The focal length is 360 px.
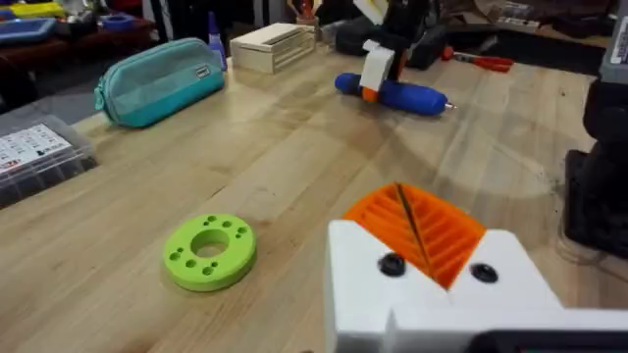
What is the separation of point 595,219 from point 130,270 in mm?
501

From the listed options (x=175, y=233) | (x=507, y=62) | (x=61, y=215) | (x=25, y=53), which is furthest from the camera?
(x=25, y=53)

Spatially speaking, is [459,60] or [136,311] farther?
[459,60]

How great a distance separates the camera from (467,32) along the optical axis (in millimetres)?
986

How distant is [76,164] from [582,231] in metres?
0.614

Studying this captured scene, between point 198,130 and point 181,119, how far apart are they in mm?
54

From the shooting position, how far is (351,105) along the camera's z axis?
65.6 cm

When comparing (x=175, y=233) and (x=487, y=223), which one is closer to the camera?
(x=175, y=233)

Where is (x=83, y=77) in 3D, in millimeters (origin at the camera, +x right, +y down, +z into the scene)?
(-1020, -458, 1601)

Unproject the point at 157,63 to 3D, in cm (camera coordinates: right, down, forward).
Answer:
(-25.3, -19.2, 58.7)

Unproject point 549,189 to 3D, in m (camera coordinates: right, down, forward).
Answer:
(0.312, 0.013, 0.467)

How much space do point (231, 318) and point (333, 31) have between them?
0.775 m

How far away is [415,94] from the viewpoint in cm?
60.4

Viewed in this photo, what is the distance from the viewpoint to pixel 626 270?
0.365m

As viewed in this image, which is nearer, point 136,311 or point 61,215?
point 136,311

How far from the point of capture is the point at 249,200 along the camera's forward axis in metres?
0.439

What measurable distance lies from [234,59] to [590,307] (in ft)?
2.443

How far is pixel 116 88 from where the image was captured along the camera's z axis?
0.537m

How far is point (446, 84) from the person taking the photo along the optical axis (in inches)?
29.06

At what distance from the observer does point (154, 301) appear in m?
0.326

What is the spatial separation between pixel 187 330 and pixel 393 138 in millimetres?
400

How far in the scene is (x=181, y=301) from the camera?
0.327m

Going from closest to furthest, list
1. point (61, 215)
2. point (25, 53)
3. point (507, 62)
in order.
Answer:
point (61, 215)
point (507, 62)
point (25, 53)
